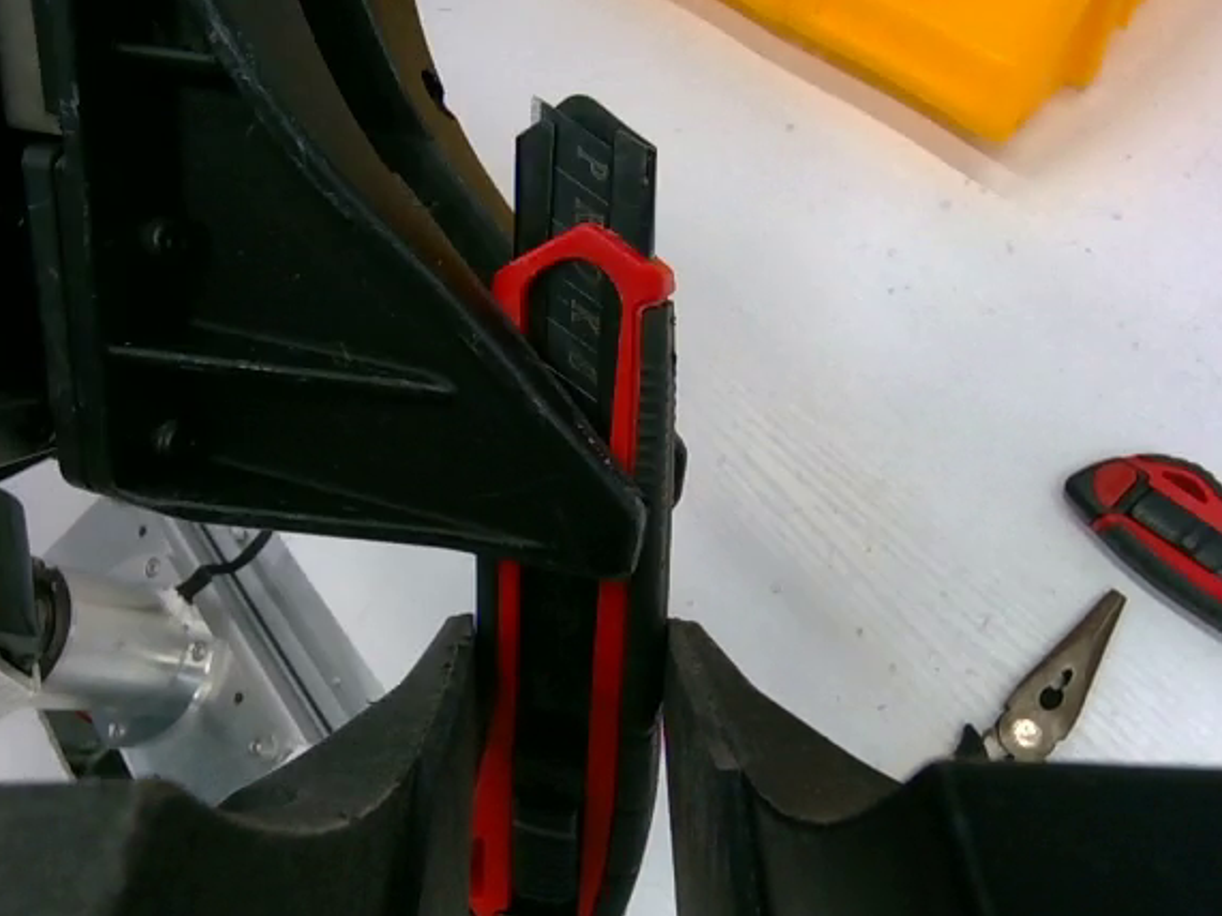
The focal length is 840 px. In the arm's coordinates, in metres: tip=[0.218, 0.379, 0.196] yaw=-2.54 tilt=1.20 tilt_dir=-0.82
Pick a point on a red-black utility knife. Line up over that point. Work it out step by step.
Red-black utility knife: at (1158, 510)
Spot straight below the gripper: (570, 643)
Gap right in the picture ≈ 0.146 m
Gap up in the picture ≈ 0.066 m
Picture right, in the arm's axes = (cos(yaw), sin(yaw)) = (cos(-2.54), sin(-2.54)) = (-0.824, -0.566)
Picture up, in the arm's axes = (-sin(yaw), cos(yaw)) = (0.566, -0.824)
Move = gap right × picture right + gap up × picture up = 0.146 × (-0.824, -0.566) + 0.066 × (0.566, -0.824) = (-0.083, -0.137) m
Target = tip + move = (0.218, 0.379) + (-0.083, -0.137) = (0.135, 0.242) m
Length of the move = √((-0.083)² + (-0.137)²) = 0.160 m
Lined up to begin with (within 0.02 m)? 0.160 ≥ 0.02, so no
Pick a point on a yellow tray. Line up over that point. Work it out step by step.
Yellow tray: at (979, 56)
Spot straight below the gripper: (570, 643)
Gap right in the picture ≈ 0.113 m
Gap up in the picture ≈ 0.244 m
Picture right, in the arm's axes = (cos(yaw), sin(yaw)) = (cos(-2.54), sin(-2.54)) = (-0.824, -0.566)
Picture up, in the arm's axes = (-sin(yaw), cos(yaw)) = (0.566, -0.824)
Move = gap right × picture right + gap up × picture up = 0.113 × (-0.824, -0.566) + 0.244 × (0.566, -0.824) = (0.045, -0.265) m
Target = tip + move = (0.218, 0.379) + (0.045, -0.265) = (0.263, 0.114) m
Length of the move = √(0.045² + (-0.265)²) = 0.269 m
Lined up to begin with (within 0.02 m)? 0.269 ≥ 0.02, so no
